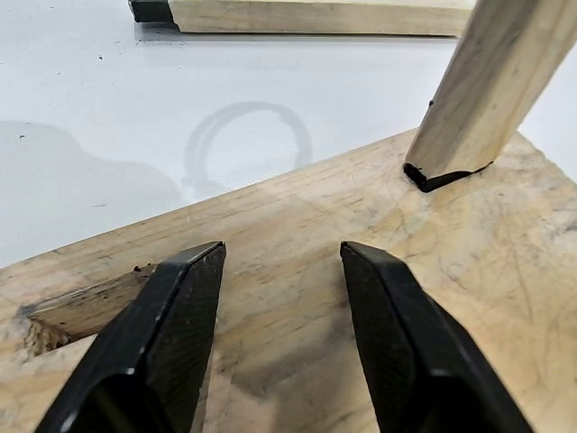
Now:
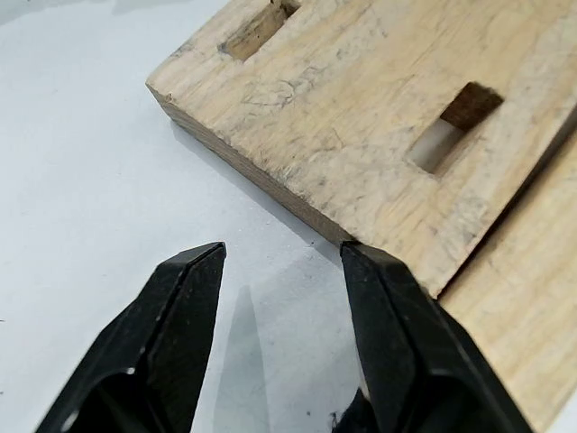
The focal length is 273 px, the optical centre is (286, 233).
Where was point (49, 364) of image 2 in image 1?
out of view
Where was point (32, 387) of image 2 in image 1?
out of view
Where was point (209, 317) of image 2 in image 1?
on the gripper
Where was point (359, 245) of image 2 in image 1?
on the gripper
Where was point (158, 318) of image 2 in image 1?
on the gripper
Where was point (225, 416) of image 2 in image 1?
out of view
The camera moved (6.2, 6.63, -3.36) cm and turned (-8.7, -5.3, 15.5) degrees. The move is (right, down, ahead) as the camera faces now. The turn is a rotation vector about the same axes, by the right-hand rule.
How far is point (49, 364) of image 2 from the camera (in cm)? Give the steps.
Same point in image 1: out of view, so can't triangulate
Depth ≈ 11.7 cm
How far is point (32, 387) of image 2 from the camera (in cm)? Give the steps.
Same point in image 1: out of view, so can't triangulate
Depth ≈ 11.5 cm
